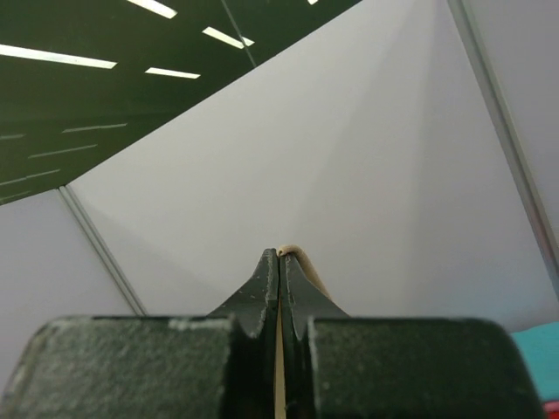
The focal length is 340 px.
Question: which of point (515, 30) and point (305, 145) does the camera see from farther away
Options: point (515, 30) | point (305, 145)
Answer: point (305, 145)

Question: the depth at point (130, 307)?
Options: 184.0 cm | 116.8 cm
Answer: 116.8 cm

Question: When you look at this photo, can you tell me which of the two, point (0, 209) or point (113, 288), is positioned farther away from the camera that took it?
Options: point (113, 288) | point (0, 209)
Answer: point (113, 288)

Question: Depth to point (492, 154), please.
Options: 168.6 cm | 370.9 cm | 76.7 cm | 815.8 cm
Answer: 76.7 cm

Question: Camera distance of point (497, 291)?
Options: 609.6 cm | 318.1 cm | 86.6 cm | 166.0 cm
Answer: 86.6 cm

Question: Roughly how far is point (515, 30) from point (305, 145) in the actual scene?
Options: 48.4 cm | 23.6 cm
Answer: 48.4 cm

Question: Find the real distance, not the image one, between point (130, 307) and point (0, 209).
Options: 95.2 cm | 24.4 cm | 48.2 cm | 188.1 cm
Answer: 48.2 cm

